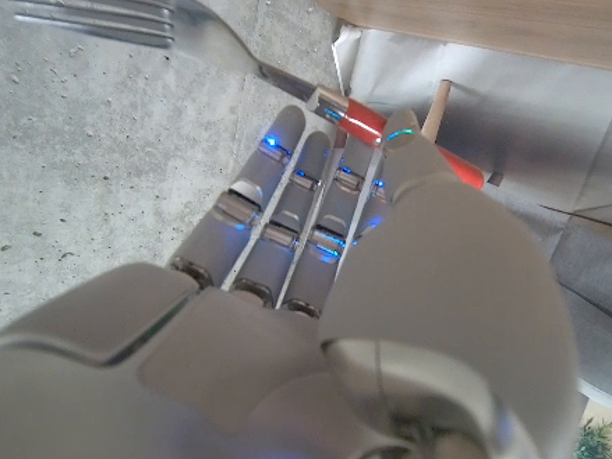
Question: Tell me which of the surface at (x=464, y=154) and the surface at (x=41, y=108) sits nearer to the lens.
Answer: the surface at (x=41, y=108)

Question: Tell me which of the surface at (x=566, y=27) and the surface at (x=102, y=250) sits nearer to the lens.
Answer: the surface at (x=566, y=27)

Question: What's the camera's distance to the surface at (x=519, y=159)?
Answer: 43.1 cm

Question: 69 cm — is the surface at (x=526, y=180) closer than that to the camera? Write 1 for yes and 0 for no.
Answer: 1

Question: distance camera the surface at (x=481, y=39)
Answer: 41.1 cm

